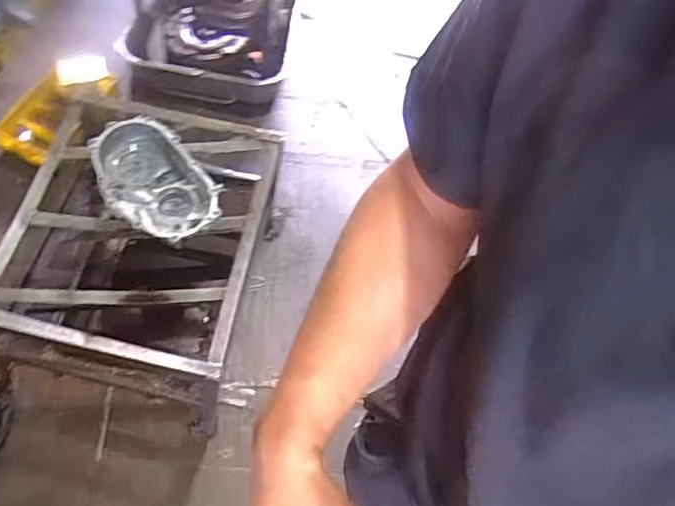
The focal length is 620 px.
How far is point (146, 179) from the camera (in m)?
1.20
